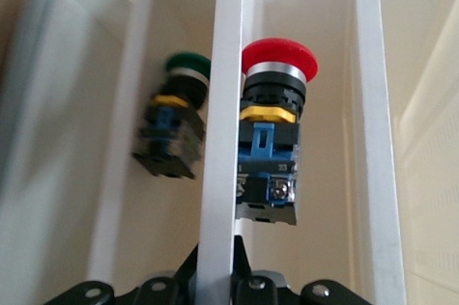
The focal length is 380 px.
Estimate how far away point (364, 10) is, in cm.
19.4
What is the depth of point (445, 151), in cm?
29.2
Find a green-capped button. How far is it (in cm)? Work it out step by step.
Pixel: (173, 117)
Edges: (163, 175), (184, 52)
Apparent size = √((184 - 163)² + (175 - 52)²) = 125 px
Actual size ≈ 7.9 cm
Distance = focal length · actual size / apparent size = 380 · 7.9 / 125 = 24.0 cm
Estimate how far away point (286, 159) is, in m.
0.161
